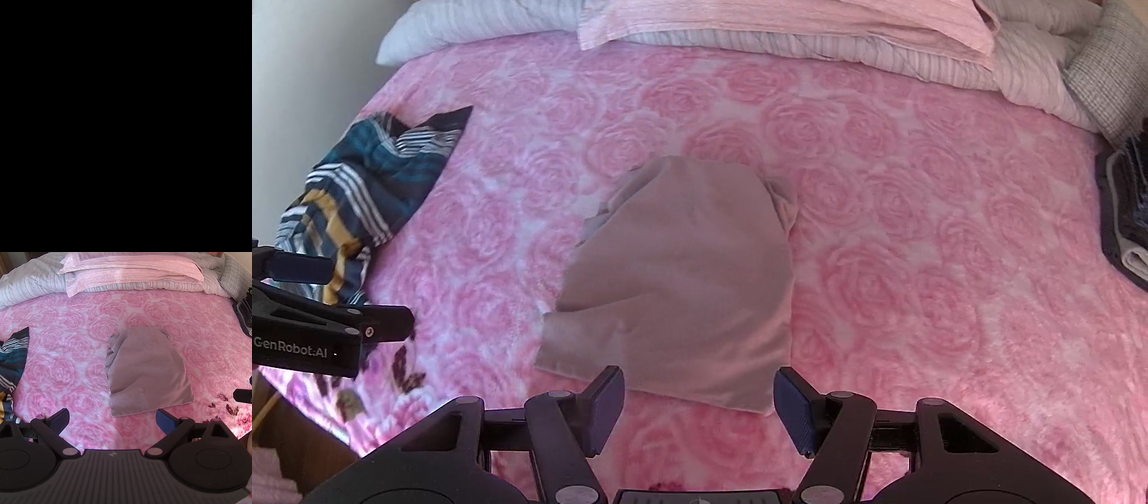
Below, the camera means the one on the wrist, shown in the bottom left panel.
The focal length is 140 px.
Q1. In this picture, how far from the camera is pixel [73, 336]?
A1. about 544 millimeters

Q2. Give me the range from the camera to the folded beige garment seen at [146, 372].
A2. about 501 millimeters

Q3. between the pink rose-patterned bed seen at [70, 360] and pixel [215, 326] which is further from camera
A3. pixel [215, 326]

Q4. depth of pixel [191, 296] relative to pixel [180, 335], how much more
A4. about 132 millimeters

Q5. Depth of pixel [134, 294] from the viewer?
A5. about 685 millimeters

Q6. What depth does the camera see pixel [21, 412] at?
A6. about 380 millimeters

Q7. distance from the pink rose-patterned bed seen at [70, 360] to the folded beige garment seen at [146, 372]?
A7. about 277 millimeters

